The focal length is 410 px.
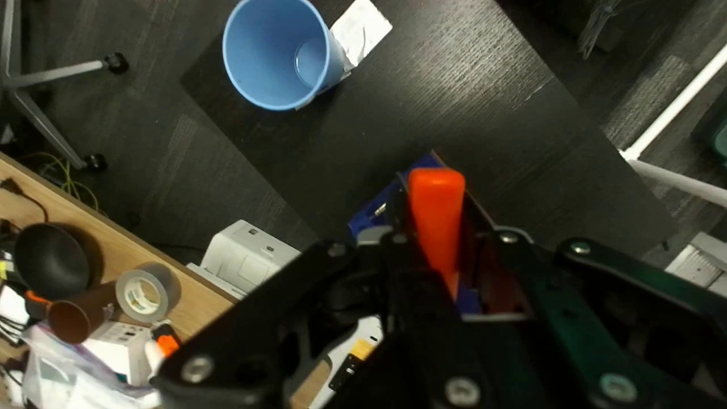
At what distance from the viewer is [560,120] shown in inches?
17.14

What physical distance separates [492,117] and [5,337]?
119.8cm

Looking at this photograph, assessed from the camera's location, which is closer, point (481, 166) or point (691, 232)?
point (481, 166)

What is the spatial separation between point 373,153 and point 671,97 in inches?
49.03

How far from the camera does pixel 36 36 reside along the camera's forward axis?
5.333 ft

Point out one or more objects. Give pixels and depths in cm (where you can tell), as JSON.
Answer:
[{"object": "cup", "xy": [275, 53], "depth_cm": 41.3}, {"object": "holder", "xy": [370, 216]}]

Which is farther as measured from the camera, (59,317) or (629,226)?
(59,317)

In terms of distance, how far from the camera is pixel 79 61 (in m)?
1.616

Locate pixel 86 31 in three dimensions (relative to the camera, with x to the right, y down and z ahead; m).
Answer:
(-1.071, -0.641, 1.579)

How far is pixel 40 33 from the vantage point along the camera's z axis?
1.620 meters

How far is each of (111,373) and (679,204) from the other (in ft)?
5.497

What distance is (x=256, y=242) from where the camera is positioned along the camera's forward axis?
5.166 ft

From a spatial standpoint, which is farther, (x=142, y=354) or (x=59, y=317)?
(x=142, y=354)

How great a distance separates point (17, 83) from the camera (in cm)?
148.4

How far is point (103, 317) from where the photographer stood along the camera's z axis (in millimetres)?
841

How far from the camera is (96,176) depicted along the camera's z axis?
173.3cm

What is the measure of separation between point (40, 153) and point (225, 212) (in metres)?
0.856

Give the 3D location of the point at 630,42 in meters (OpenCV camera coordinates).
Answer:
(0.797, -0.475, 1.256)
